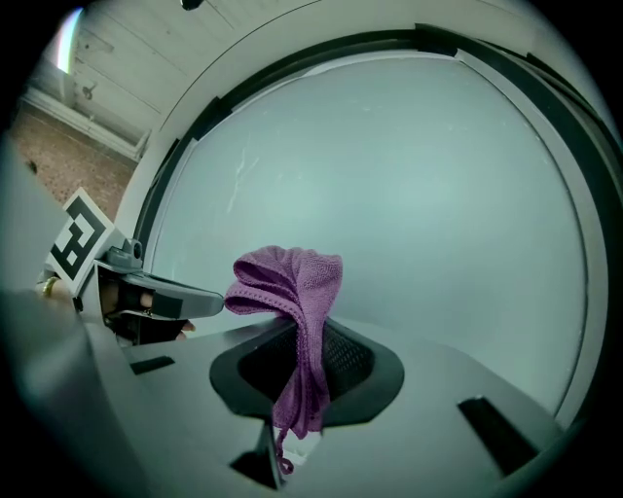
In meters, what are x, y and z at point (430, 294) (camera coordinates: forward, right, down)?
(0.145, 0.144, 0.058)

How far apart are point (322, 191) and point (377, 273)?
156 mm

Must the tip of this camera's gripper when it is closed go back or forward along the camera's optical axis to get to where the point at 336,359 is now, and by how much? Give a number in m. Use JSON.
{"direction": "back", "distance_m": 0.031}

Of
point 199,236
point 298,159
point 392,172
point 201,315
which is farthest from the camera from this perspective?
point 199,236

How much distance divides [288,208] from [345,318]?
201mm

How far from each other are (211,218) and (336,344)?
1.458ft

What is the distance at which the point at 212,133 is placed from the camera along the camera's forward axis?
673mm

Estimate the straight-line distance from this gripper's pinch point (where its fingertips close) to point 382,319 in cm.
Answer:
11.6

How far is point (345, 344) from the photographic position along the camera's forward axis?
6.9 cm

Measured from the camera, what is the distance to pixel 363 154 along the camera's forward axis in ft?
0.733

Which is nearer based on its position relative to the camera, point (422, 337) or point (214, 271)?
point (422, 337)

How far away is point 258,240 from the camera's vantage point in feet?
0.891

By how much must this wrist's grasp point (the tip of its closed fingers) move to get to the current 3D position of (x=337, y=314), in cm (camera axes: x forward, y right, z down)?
(7.9, 4.1, 3.8)

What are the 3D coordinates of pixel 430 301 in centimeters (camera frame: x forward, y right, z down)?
(14.3, 14.4, 6.6)

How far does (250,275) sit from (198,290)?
0.083 metres

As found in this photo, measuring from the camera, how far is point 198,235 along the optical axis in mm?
388

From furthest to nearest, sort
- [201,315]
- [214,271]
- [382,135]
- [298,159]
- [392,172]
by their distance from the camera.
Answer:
[214,271] → [298,159] → [382,135] → [392,172] → [201,315]

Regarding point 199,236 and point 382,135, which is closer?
point 382,135

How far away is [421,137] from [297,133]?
27.2cm

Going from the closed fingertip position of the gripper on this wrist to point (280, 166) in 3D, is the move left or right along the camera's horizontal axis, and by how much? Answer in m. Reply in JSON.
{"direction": "left", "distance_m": 0.061}

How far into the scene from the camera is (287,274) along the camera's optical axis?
102 millimetres

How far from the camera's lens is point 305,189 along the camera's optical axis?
0.834 feet

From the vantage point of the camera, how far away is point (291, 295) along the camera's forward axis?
9.9 centimetres

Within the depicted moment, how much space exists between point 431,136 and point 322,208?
9.44 inches

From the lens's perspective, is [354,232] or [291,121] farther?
[291,121]

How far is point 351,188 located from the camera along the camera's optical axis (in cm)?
21.8

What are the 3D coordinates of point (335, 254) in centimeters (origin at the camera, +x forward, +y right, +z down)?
(20.6, 3.4, 1.1)
